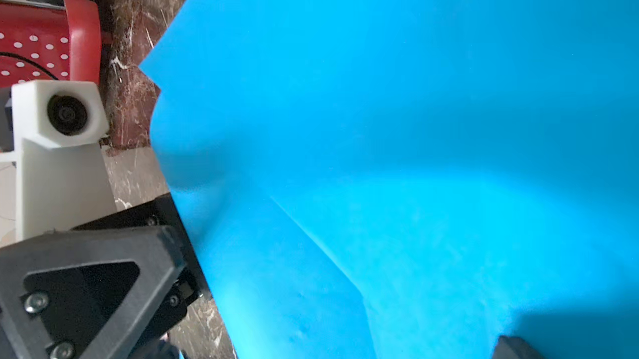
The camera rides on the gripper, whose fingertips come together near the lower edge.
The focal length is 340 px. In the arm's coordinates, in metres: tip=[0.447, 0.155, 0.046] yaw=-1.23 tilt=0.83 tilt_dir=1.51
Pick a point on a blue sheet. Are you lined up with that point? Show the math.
Blue sheet: pixel (481, 126)
Where the gripper would land if it went straight down: (399, 311)
Gap right in the image ≈ 0.023 m
Gap up in the image ≈ 0.061 m
Image right, in the arm's axes = (cos(yaw), sin(yaw)) = (cos(-1.23), sin(-1.23)) = (0.334, -0.942)
Image up, in the arm's axes = (-sin(yaw), cos(yaw)) = (0.942, 0.334)
Move = gap right · image right + gap up · image up = 0.023 · (0.334, -0.942) + 0.061 · (0.942, 0.334) = (0.065, -0.001) m
Target = tip + move = (0.447, 0.155) + (0.065, -0.001) = (0.512, 0.154) m
Length of the move = √(0.065² + (-0.001)²) = 0.065 m
Lined up (within 0.02 m)? 0.065 ≥ 0.02, so no
